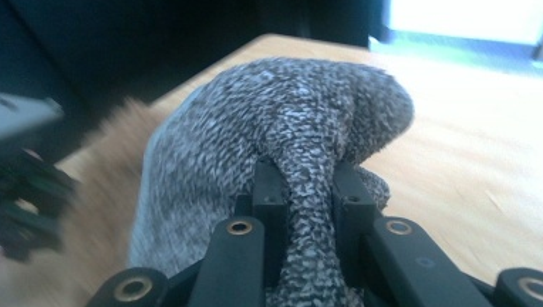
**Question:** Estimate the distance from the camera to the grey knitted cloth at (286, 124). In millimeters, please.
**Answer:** I'd estimate 93mm.

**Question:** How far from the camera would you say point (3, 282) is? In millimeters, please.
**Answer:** The depth is 302mm.

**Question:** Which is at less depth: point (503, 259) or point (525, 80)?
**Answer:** Point (503, 259) is nearer.

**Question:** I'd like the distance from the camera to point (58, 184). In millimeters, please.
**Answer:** Looks like 238mm.

